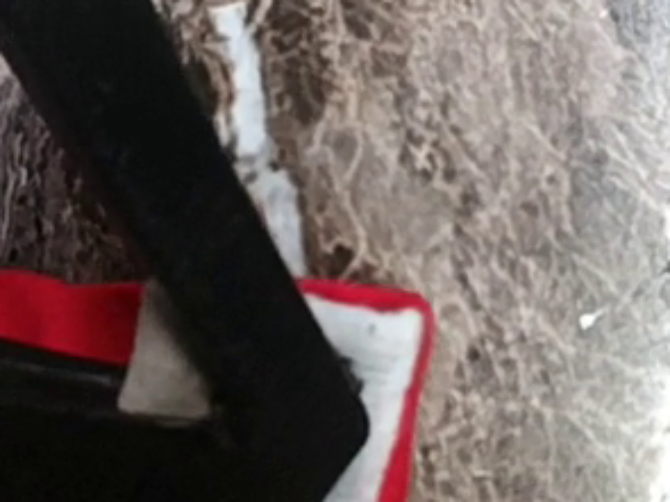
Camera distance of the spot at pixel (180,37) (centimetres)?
11.4 cm or so.
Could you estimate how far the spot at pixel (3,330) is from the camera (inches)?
4.1 in.
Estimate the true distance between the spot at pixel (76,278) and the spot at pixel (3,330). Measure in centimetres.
That's roughly 1.4 cm.
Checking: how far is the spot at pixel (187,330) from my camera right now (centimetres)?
About 6.4 cm.
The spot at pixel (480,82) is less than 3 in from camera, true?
no
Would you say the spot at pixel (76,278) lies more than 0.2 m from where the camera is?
no
